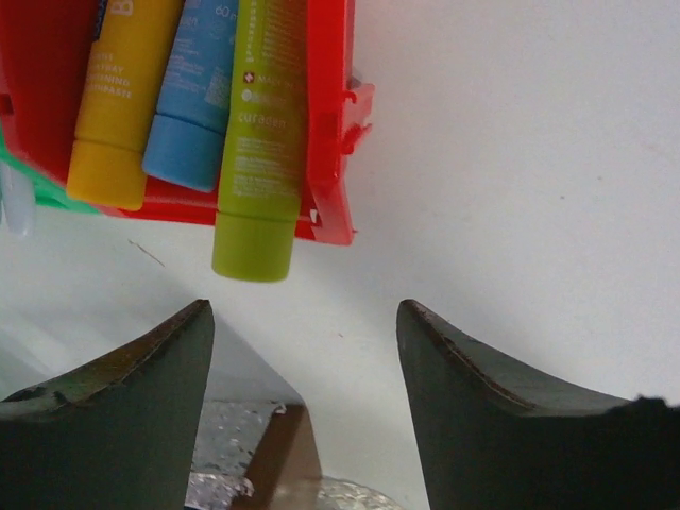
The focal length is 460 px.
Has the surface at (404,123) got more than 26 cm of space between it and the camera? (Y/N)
N
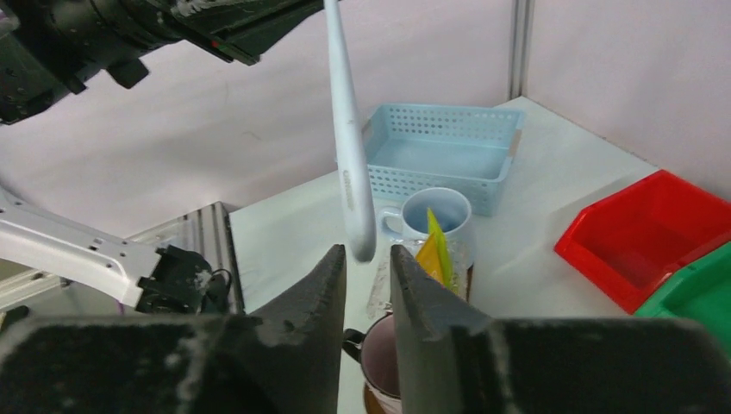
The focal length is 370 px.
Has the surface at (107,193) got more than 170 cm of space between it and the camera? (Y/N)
N
